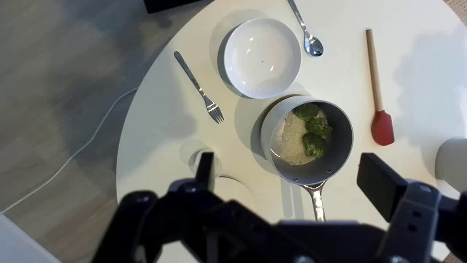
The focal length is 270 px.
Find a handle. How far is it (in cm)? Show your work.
Pixel: (372, 54)
Edge pixels: (367, 29), (379, 111)
Span in pixels = √((379 - 367)² + (111 - 29)²) = 83 px
Actual span ≈ 22.6 cm
Depth = focal length · actual span / span in pixels = 270 · 22.6 / 83 = 73.5 cm
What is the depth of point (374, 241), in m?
0.09
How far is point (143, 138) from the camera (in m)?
0.66
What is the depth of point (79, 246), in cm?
180.2
